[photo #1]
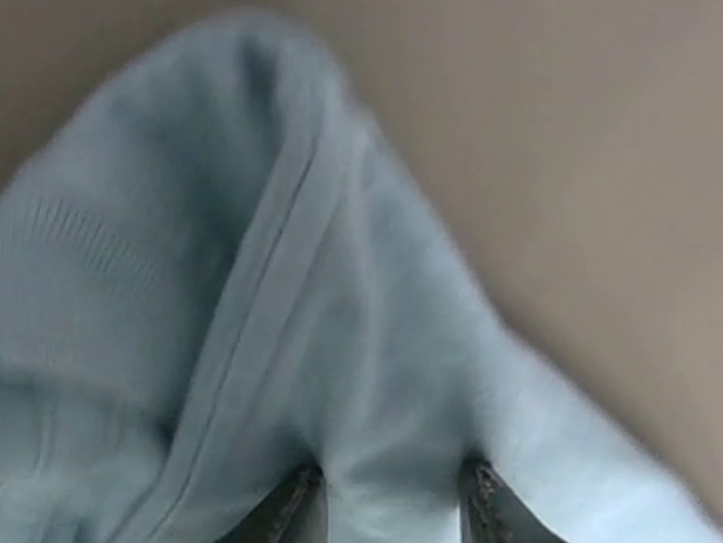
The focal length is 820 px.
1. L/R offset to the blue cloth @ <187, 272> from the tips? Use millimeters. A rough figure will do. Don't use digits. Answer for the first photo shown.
Thirty-one millimetres left
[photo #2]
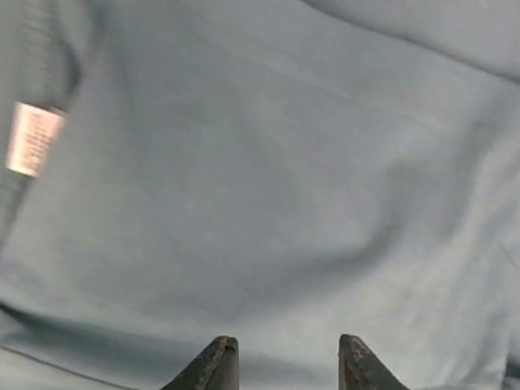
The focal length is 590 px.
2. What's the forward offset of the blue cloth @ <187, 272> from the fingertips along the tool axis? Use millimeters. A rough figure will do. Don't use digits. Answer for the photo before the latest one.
Ten millimetres
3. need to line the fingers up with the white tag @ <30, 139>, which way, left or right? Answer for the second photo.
Left
